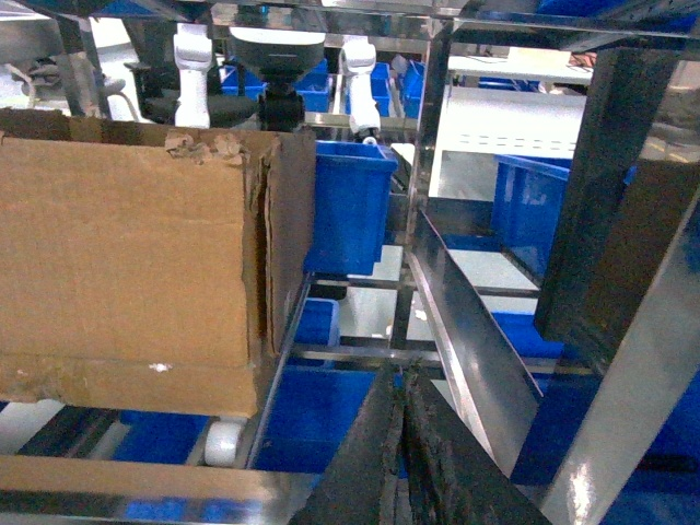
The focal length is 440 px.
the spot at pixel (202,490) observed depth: 28 centimeters
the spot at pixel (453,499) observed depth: 6 centimeters
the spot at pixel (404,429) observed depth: 8 centimeters
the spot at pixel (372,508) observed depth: 6 centimeters
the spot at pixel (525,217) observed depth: 80 centimeters
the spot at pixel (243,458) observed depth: 31 centimeters
